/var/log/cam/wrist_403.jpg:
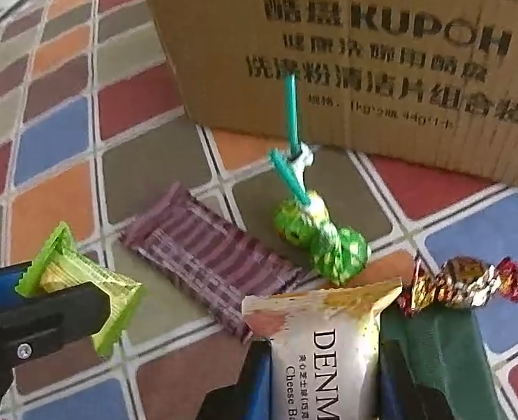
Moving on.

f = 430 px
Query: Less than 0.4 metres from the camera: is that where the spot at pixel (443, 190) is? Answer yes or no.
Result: Yes.
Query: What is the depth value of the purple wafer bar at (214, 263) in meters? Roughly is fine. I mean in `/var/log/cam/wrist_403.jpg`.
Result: 0.20 metres.
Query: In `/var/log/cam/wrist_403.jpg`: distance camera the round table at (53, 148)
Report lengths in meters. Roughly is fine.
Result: 0.29 metres.
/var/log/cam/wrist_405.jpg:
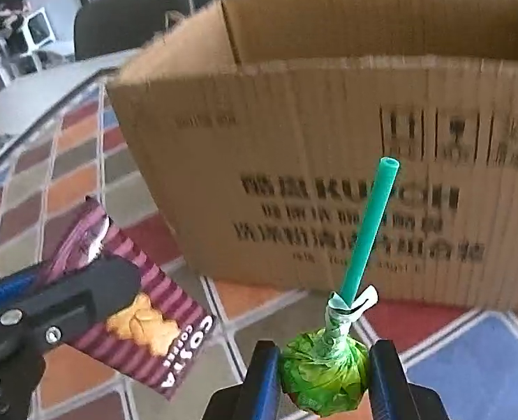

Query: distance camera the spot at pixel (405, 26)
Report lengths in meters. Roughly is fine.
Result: 0.26 metres.
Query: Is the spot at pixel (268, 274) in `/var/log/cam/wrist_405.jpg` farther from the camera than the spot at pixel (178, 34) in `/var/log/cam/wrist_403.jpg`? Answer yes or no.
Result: Yes.
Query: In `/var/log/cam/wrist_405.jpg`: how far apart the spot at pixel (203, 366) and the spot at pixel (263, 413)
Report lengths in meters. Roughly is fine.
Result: 0.17 metres.
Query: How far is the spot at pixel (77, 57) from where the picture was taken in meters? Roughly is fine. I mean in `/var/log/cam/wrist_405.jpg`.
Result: 0.98 metres.
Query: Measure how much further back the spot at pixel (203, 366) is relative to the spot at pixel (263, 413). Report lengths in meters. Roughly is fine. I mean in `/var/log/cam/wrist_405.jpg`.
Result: 0.16 metres.
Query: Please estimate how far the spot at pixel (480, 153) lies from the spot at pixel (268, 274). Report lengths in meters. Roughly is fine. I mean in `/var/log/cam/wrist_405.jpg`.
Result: 0.15 metres.
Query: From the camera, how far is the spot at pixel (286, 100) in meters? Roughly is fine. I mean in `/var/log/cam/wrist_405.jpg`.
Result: 0.17 metres.
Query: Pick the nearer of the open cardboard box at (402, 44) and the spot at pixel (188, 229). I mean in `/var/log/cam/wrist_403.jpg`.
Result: The open cardboard box at (402, 44).
